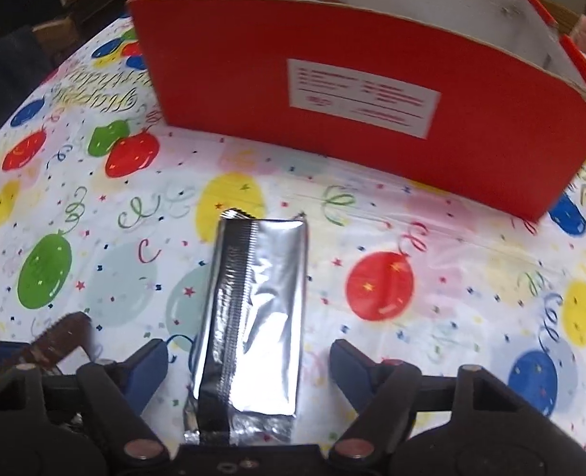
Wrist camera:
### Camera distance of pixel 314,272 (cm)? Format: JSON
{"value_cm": 18.9}

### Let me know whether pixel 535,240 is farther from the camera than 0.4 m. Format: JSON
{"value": false}

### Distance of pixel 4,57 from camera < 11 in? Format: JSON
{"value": false}

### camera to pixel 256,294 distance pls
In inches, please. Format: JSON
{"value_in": 6.3}

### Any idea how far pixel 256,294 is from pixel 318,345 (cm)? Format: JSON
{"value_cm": 4.0}

